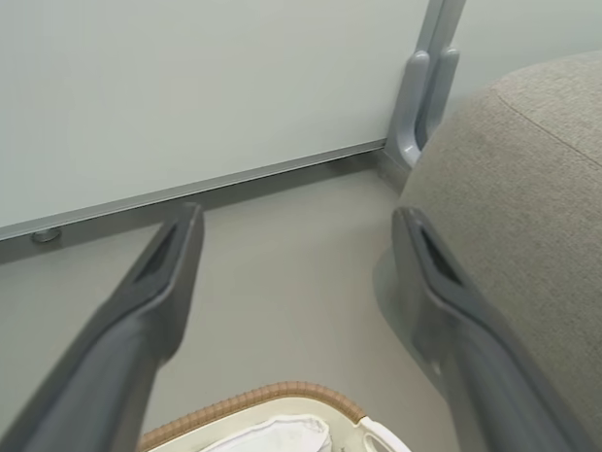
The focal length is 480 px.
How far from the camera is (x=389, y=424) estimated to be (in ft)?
1.75

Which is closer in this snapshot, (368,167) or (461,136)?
(461,136)

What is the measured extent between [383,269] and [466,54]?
0.39 m

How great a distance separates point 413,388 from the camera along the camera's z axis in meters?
0.57

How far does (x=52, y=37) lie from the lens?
44.2 centimetres

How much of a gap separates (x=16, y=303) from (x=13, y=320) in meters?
0.02

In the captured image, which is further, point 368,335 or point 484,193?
point 368,335

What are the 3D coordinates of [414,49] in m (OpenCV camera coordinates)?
(0.172, -0.267, 0.706)

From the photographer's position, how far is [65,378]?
0.07 metres

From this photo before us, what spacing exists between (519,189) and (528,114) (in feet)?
0.23

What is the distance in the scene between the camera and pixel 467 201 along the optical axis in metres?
0.45

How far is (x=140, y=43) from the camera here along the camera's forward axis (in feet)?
1.61

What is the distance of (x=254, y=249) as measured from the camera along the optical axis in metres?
0.69

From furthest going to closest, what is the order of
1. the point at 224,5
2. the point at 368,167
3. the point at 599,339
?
the point at 368,167 → the point at 224,5 → the point at 599,339

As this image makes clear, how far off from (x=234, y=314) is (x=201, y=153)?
8.54 inches

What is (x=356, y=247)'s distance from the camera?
28.58 inches

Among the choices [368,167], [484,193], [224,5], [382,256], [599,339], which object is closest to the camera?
[599,339]

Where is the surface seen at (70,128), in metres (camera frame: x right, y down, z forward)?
(-0.256, -0.109, 0.514)

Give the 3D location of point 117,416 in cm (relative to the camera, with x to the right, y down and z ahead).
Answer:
(-2.5, 2.6, 6.6)

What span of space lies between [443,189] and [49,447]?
456 millimetres

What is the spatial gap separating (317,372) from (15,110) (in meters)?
0.44

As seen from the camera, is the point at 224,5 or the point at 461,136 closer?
the point at 461,136

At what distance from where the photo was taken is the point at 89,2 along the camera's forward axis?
438 mm
